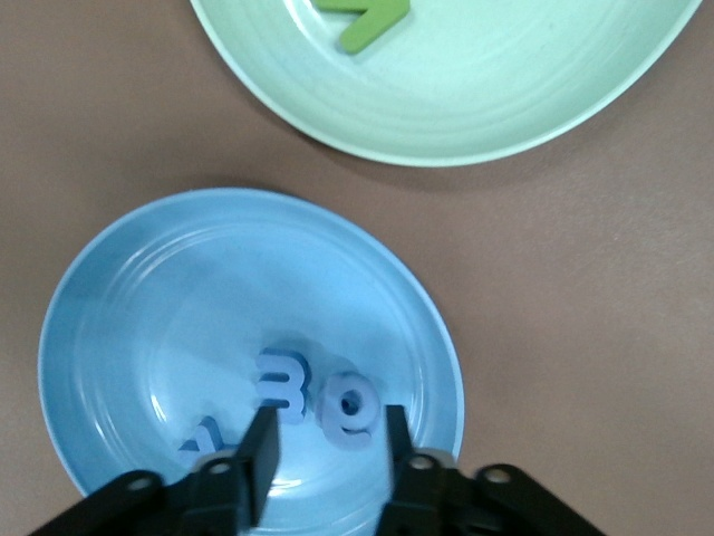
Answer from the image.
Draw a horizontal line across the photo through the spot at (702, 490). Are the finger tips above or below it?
above
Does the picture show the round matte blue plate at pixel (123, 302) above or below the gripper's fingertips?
above
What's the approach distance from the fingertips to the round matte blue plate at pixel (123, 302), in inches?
around 1.9 inches
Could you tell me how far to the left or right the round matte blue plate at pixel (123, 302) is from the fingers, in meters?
left: 0.102 meters
